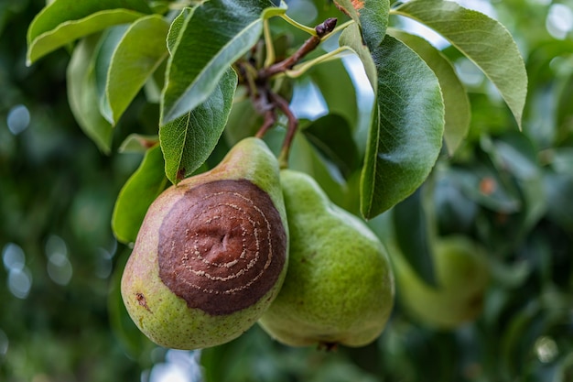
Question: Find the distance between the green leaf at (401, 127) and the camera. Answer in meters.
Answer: 0.390 m

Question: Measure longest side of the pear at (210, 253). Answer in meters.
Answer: 0.087 m

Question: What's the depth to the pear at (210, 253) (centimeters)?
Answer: 37.9 cm

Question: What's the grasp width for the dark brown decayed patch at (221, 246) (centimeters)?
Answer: 5.3 cm

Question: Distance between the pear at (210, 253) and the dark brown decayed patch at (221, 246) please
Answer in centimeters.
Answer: 0.5 cm

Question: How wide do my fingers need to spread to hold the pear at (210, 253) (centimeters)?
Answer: 5.8 cm

